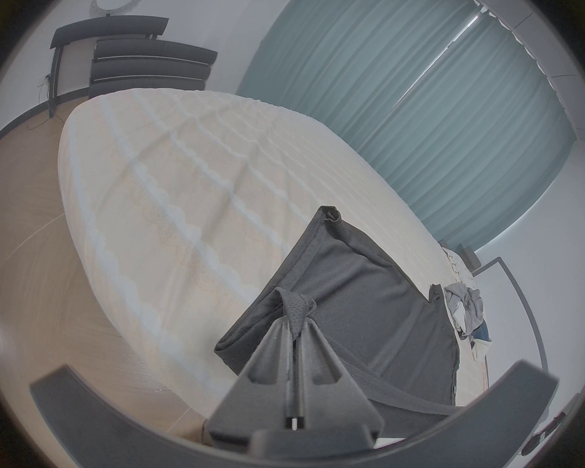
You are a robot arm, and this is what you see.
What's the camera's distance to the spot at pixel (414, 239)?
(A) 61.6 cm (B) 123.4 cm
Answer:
A
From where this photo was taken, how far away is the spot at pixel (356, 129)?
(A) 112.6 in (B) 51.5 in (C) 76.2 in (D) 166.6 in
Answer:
B
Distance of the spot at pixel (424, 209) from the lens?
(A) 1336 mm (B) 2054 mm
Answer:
A
